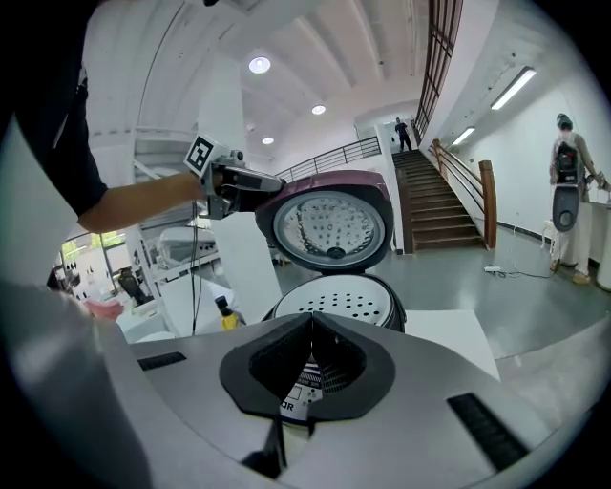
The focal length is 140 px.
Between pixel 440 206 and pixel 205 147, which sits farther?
pixel 440 206

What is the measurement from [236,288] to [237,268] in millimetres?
153

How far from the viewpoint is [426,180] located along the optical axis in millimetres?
2932

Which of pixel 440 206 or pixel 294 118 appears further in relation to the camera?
pixel 294 118

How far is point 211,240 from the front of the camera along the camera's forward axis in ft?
2.928

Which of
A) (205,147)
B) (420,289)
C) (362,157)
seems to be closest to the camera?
(205,147)

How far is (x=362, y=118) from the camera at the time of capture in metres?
5.119

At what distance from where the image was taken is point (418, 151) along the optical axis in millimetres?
4098

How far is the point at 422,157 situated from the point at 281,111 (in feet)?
19.383

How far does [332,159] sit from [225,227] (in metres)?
6.602

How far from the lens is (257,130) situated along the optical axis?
17.572 ft

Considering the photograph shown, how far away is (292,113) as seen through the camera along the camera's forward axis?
5.256m

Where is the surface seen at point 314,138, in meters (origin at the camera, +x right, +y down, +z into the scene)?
(0.029, -5.027, 6.036)

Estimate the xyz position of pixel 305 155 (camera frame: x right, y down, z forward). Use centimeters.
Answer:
(-39.1, -429.5, 643.9)

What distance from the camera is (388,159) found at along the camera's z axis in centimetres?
182.0

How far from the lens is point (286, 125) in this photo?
5.886 m

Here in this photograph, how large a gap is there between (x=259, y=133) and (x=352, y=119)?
14.218ft

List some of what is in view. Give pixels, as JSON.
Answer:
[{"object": "cooker", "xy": [337, 302]}, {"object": "lid", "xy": [329, 224]}]
